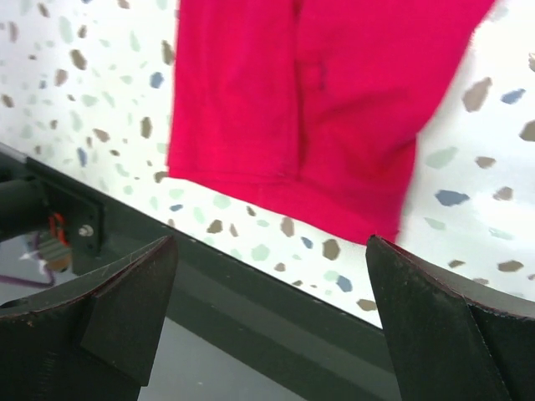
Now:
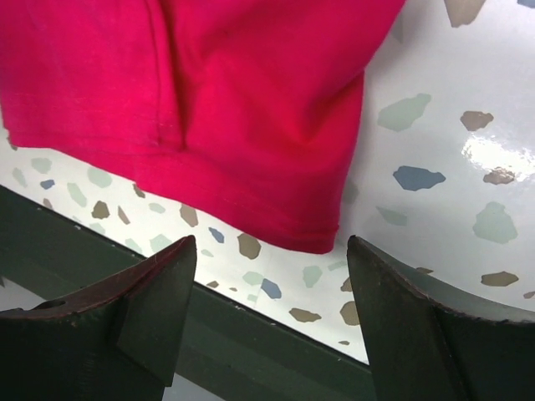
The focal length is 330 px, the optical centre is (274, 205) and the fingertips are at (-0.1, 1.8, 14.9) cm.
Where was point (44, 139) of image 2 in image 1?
[192, 173]
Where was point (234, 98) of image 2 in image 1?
[336, 148]
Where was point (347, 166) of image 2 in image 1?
[406, 190]
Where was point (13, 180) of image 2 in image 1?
[149, 205]
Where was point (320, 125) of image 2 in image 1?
[390, 164]
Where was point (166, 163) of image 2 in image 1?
[283, 189]
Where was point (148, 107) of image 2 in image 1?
[277, 153]
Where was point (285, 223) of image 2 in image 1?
[363, 228]
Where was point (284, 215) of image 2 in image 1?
[364, 223]
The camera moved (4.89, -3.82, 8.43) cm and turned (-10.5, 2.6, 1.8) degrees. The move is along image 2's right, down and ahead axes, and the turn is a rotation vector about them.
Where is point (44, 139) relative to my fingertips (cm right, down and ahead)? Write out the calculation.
Match in image 1: (192, 173)
Lens distortion: small
With the camera's turn undone = (192, 173) rotated by (10.5, -2.6, -1.8) degrees = (171, 112)
Parallax in x = 171 - 44 = 127 px
Pixels from centre = 171 - 274 = -103 px
Depth = (focal length * move right - pixels from centre * move ahead) / parallax = (330 * 4.89 - (-103) * 8.43) / 127 = (1613.7 - (-868.29)) / 127 = 2481.99 / 127 = 19.5 cm
Right of the camera ≈ -13.8 cm
Down from the camera ≈ -4.0 cm
From the fingertips = (right, down, depth) - fingertips = (-13.8, -4.0, 19.5) - (-0.1, 1.8, 14.9) = (-13.7, -5.8, 4.6) cm
Is that point where the fingertips would close? no
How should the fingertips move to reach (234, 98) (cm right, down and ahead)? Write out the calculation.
Match in image 1: (336, 148)
Lens distortion: small
With the camera's turn undone = (336, 148) rotated by (10.5, -2.6, -1.8) degrees = (320, 82)
Parallax in x = 320 - 234 = 86 px
Pixels from centre = 320 - 274 = 46 px
Depth = (focal length * move right - pixels from centre * move ahead) / parallax = (330 * 4.89 - 46 * 8.43) / 86 = (1613.7 - 387.78) / 86 = 1225.92 / 86 = 14.3 cm
Right of the camera = (x - centre x) * depth / focal length = (234 - 274) * 14.3 / 330 = -1.7 cm
Down from the camera = (y - centre y) * depth / focal length = (98 - 205) * 14.3 / 330 = -4.6 cm
From the fingertips = (right, down, depth) - fingertips = (-1.7, -4.6, 14.3) - (-0.1, 1.8, 14.9) = (-1.6, -6.4, -0.6) cm
Is that point where the fingertips would close? no
